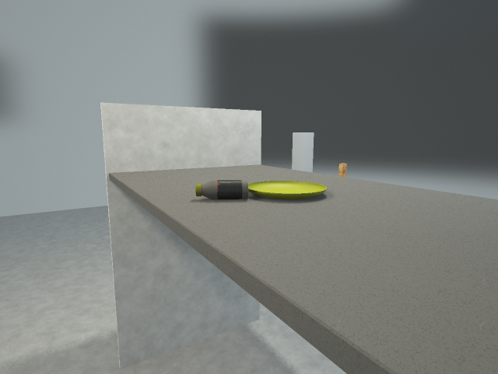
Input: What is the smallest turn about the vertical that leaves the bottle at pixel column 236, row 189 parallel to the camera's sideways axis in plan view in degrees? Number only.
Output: 6
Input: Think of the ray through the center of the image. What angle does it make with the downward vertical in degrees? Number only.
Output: 81
